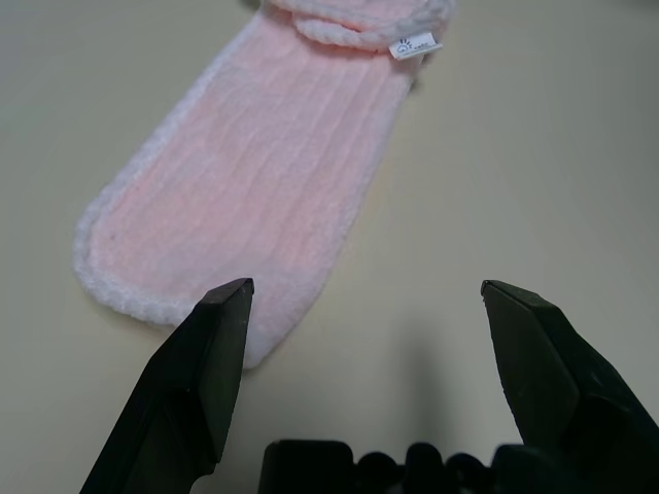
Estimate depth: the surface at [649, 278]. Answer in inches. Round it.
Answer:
7
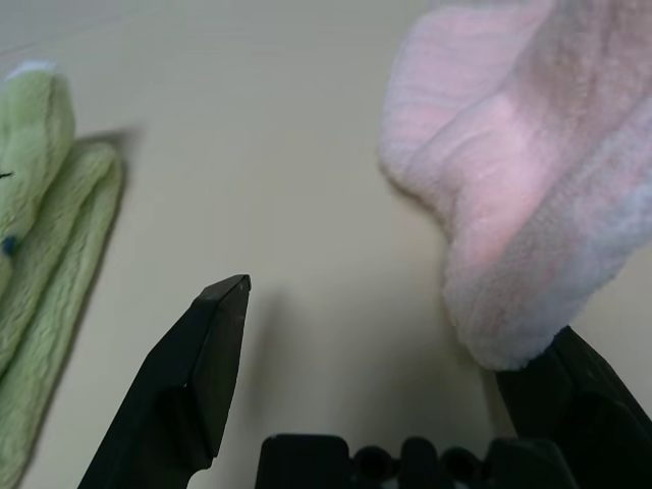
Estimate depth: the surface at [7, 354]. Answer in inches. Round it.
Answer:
6
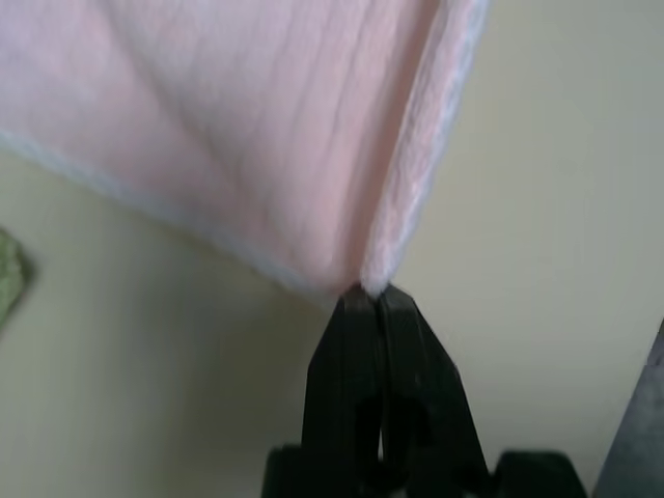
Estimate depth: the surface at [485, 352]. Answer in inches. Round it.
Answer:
6
